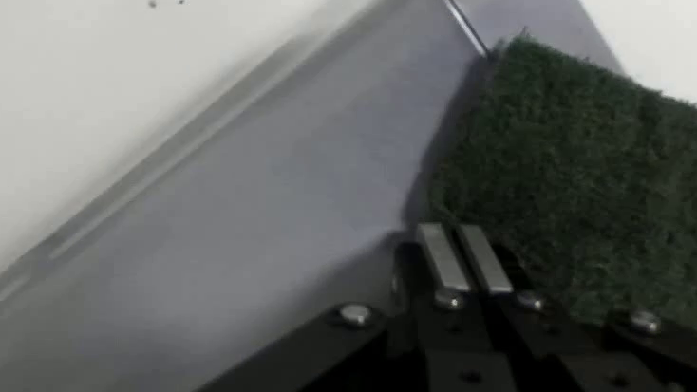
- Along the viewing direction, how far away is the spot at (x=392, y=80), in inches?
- 6.2 in.
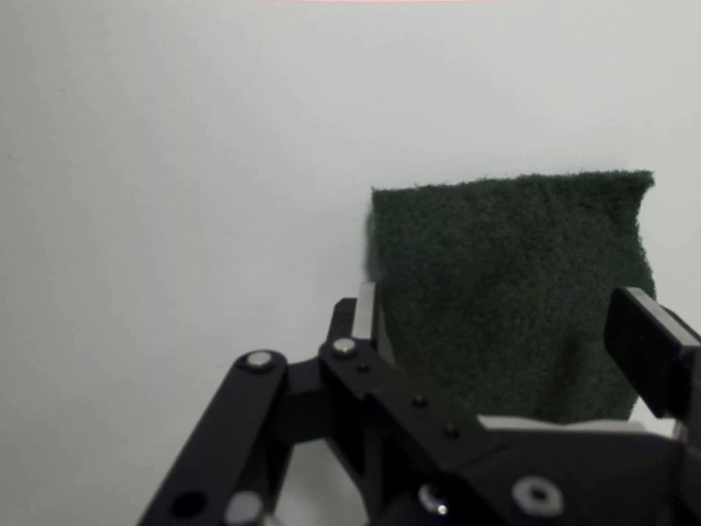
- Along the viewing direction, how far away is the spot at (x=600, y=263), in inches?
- 7.9 in.
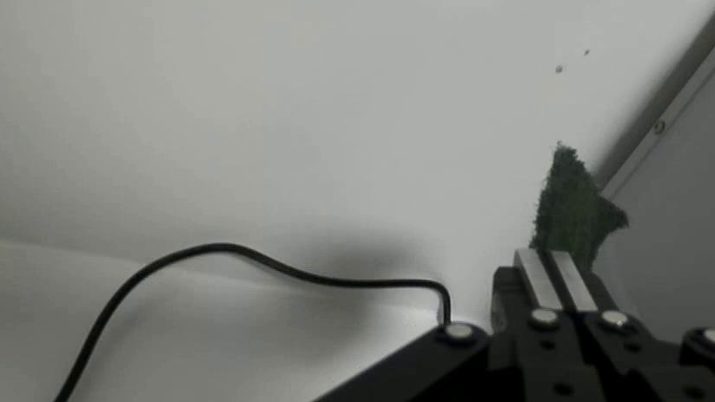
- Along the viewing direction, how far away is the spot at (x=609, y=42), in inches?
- 13.9 in.
